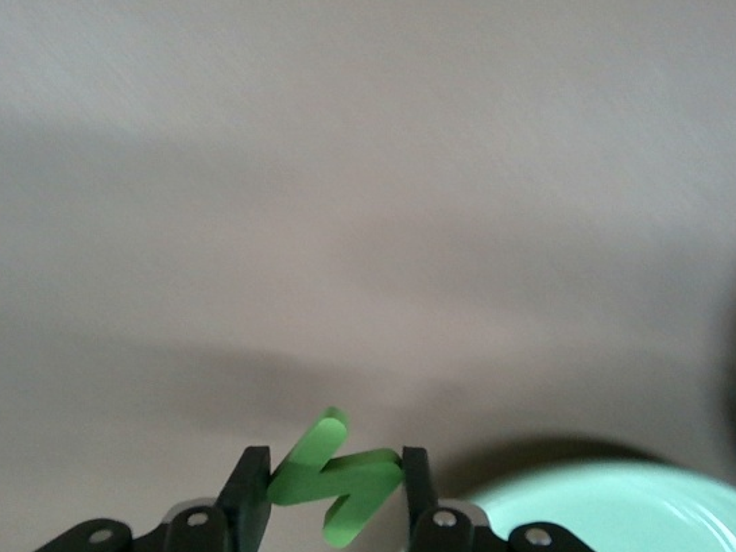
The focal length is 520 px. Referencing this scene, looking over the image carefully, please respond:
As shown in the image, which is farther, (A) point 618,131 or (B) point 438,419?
(B) point 438,419

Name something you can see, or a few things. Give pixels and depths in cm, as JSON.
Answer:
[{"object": "green letter", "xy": [334, 478], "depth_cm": 14.7}]

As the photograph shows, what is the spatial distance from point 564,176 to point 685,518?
0.16 m

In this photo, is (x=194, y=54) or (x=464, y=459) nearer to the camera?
(x=194, y=54)

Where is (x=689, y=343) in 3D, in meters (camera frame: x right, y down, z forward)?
(0.130, 0.027, 0.209)

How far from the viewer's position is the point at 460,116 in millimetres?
192

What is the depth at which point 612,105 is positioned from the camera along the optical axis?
191mm

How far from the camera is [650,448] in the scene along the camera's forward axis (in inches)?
8.59

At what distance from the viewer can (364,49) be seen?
7.39 inches

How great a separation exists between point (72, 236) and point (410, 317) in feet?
0.44

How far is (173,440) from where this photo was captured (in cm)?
21.9

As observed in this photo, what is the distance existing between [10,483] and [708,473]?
305mm

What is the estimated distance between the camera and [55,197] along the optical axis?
0.20 m

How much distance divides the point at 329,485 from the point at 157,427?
0.345ft

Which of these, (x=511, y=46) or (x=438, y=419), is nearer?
(x=511, y=46)

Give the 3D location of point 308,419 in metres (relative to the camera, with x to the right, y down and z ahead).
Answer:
(-0.025, 0.060, 0.217)

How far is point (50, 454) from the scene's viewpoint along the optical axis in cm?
22.1

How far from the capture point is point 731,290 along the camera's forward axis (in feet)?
0.67
